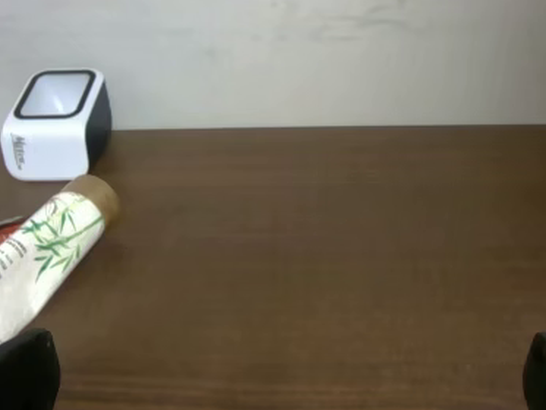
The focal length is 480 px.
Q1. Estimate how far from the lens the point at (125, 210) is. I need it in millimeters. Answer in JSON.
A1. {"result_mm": 465}

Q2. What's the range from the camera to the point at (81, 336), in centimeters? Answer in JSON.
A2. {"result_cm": 33.1}

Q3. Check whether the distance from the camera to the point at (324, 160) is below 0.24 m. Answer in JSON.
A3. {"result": false}

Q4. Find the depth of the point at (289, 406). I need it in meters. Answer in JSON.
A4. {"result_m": 0.279}

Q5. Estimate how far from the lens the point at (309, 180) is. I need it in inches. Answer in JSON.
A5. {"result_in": 19.9}

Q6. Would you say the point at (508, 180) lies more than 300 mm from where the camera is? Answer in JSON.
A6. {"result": true}

